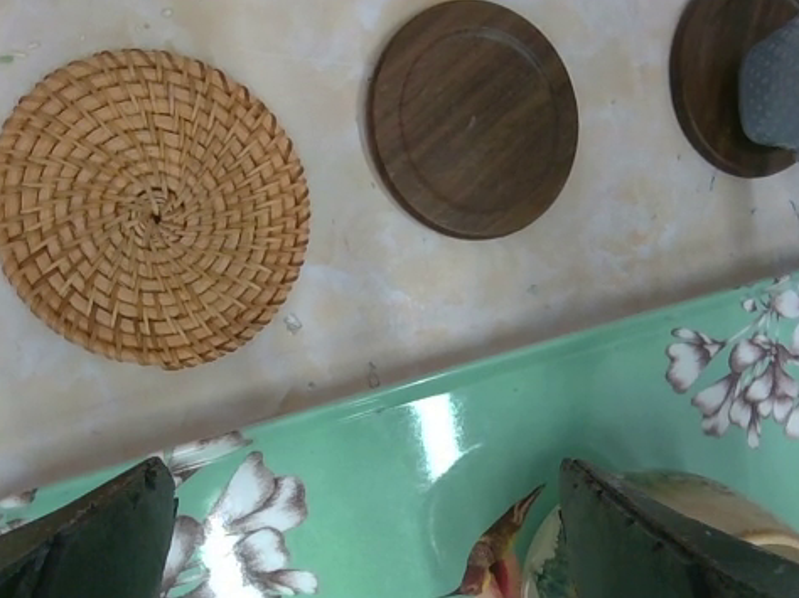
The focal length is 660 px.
In this image, the depth of the woven coaster at 149,194 is roughly 225 mm.
The width across the woven coaster at 149,194 works out to 106 mm.
The dark brown coaster at 472,96 sits 254 mm from the camera.
